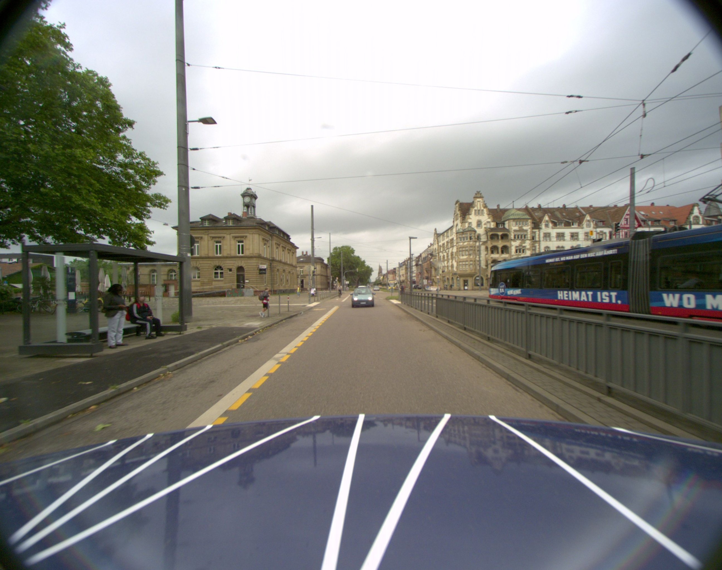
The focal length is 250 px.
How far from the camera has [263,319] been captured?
501 inches

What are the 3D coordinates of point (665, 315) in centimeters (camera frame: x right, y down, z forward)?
(1071, 97, 898)

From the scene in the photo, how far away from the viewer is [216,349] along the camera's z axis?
22.6 feet

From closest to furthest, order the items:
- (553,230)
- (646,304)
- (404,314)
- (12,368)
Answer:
(12,368) → (646,304) → (404,314) → (553,230)

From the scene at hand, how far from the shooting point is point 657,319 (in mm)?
9331

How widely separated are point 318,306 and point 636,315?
19.0 metres

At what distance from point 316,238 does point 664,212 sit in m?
95.7

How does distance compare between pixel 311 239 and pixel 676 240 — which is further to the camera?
pixel 311 239

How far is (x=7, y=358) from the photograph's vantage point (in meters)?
5.93

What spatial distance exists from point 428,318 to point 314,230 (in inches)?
1168

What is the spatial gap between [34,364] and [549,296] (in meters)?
20.1

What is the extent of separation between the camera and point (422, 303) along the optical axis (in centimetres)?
1256

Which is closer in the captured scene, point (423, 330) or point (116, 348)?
point (116, 348)

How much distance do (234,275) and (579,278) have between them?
38.4 meters

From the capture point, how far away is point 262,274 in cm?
3827

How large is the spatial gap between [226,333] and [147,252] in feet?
55.9

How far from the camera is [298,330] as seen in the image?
9.98 m

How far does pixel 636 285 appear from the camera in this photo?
388 inches

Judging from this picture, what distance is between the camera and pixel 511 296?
18539mm

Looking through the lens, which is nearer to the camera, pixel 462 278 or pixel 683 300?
pixel 683 300

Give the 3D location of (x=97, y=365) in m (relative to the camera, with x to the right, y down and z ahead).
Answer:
(-5.58, 1.63, 5.33)

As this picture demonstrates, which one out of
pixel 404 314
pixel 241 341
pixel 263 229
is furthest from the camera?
pixel 263 229

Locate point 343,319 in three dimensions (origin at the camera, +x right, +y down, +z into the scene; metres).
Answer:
(-0.94, 1.58, 12.84)
